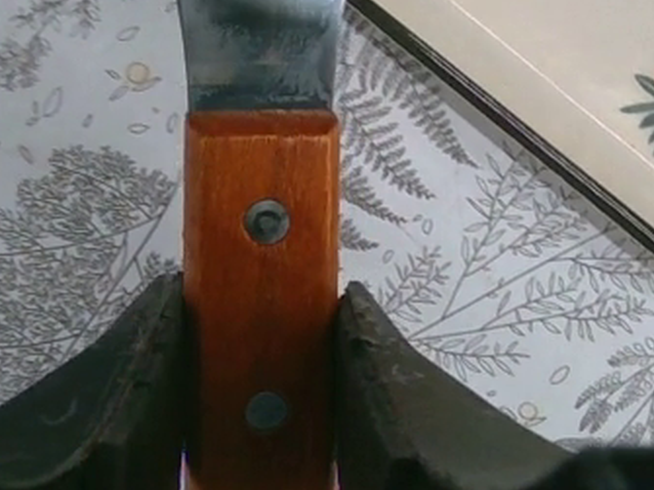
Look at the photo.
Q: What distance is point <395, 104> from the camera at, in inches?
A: About 11.3 inches
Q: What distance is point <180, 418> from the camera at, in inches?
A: About 4.5 inches
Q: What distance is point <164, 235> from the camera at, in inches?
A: About 11.6 inches
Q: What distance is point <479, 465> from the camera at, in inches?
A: About 2.9 inches
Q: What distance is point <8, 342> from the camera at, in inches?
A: About 11.8 inches
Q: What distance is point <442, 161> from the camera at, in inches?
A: About 11.4 inches
